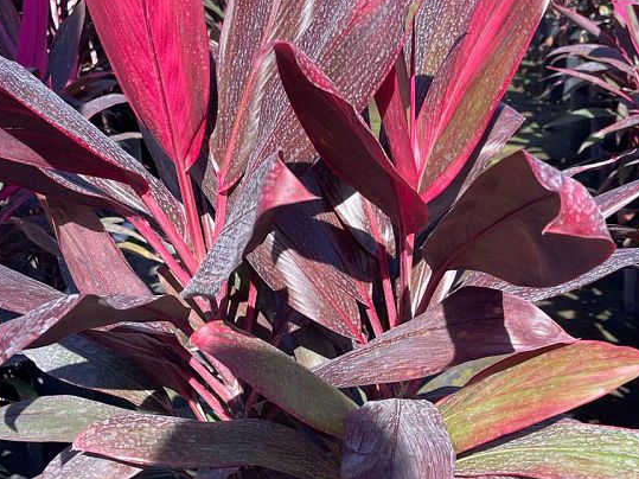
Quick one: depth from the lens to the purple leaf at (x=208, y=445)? 98 cm
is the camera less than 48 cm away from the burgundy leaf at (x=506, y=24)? no
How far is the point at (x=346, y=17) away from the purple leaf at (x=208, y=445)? 37 cm
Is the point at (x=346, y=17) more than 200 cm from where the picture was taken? no
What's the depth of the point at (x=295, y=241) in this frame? 111 cm
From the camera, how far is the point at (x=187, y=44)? 101 cm
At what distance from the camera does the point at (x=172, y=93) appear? 104 cm
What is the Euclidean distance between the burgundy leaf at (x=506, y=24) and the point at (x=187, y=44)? 28 cm
